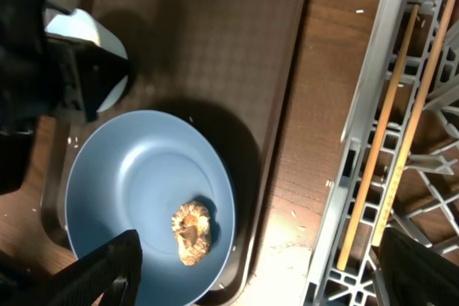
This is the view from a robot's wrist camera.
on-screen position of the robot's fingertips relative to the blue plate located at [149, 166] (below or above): Below
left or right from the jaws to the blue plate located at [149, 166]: Left
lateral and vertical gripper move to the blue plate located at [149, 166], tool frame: Left: 0.13 m / down: 0.08 m
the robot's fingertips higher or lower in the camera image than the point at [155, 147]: Lower
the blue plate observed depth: 0.32 m
